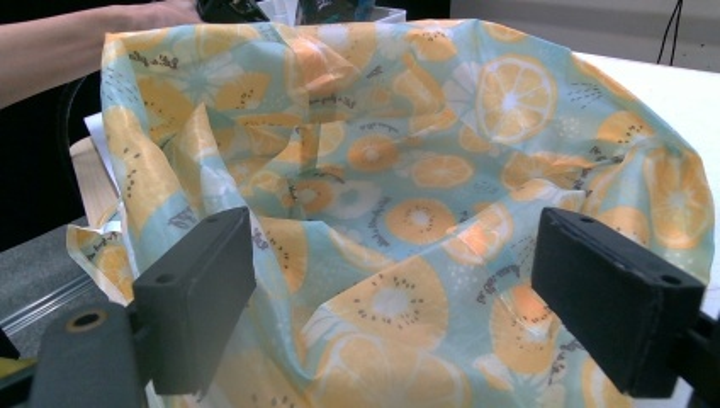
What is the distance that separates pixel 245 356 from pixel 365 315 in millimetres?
65

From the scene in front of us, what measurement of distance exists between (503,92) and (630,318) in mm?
191

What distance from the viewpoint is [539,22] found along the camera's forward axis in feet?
4.603

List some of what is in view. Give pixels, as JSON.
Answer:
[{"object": "fabric bag", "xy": [408, 170]}]

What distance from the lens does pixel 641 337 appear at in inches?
2.69

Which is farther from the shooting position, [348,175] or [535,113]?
[348,175]

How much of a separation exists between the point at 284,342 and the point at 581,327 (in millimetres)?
76

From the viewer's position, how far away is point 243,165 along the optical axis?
23.1 cm

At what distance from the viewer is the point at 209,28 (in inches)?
7.44

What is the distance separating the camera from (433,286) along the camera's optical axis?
6.25 inches

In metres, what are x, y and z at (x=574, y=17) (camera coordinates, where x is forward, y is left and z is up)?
(1.322, -0.778, 0.670)

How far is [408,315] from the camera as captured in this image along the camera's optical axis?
6.00 inches

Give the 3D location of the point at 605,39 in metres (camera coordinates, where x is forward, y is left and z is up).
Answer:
(1.294, -0.869, 0.577)

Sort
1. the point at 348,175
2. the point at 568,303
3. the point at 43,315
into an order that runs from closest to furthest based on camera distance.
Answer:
1. the point at 568,303
2. the point at 348,175
3. the point at 43,315

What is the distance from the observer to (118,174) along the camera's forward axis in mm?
138

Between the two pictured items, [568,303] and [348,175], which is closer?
[568,303]

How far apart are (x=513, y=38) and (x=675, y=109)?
0.207m

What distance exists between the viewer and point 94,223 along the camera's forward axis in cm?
33.4
